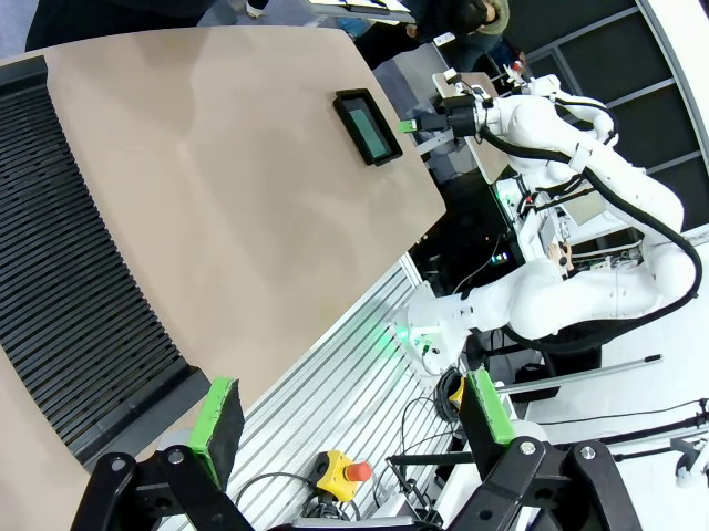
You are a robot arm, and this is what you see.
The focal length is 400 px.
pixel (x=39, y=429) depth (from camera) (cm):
29.3
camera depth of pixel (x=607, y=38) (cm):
322.5
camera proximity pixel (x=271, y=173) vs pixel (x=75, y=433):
pixel (x=75, y=433)
